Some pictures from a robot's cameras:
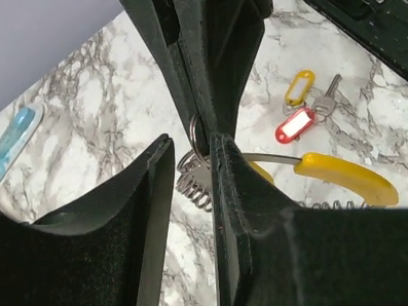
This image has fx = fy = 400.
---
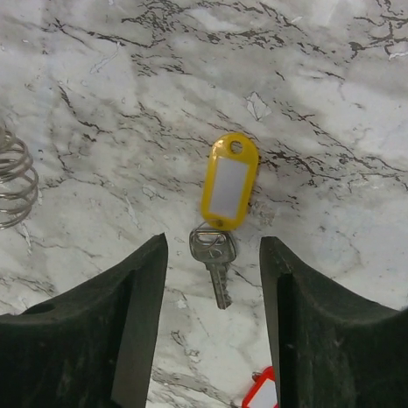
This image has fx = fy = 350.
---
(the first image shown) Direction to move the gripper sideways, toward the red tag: right.
